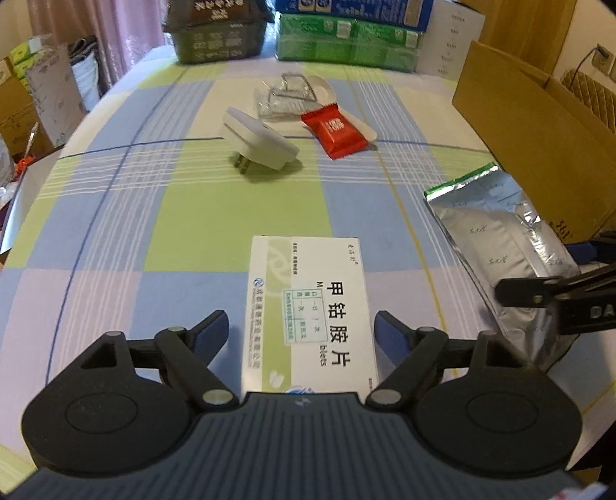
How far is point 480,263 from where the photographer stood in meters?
0.19

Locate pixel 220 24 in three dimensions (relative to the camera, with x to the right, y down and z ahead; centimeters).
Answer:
(-13.9, -37.2, 36.2)

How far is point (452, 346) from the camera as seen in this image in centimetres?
8.8

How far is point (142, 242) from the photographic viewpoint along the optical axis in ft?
0.68

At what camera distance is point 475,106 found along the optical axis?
0.34 m

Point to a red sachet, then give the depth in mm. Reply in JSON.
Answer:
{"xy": [334, 131], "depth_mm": 287}

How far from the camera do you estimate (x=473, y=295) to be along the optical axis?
19.6cm

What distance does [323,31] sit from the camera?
1.279 ft

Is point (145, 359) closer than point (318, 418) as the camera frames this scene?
No

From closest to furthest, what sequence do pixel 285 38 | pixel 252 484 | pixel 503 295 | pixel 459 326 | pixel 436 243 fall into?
pixel 252 484 → pixel 503 295 → pixel 459 326 → pixel 436 243 → pixel 285 38

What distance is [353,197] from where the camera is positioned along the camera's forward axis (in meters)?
0.25

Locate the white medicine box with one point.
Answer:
(308,312)

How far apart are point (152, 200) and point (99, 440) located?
0.23 metres

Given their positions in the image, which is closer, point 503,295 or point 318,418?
point 318,418

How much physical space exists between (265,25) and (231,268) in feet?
1.50

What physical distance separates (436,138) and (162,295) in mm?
352

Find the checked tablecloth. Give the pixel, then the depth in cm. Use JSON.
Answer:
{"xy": [185, 215], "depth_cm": 22.5}

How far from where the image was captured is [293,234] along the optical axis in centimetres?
22.1

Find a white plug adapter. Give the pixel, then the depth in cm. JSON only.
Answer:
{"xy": [260, 144], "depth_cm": 22.2}

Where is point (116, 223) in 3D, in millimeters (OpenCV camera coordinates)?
(-164, -20, 215)

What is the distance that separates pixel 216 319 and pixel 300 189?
15.3cm

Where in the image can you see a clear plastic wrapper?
(279,100)
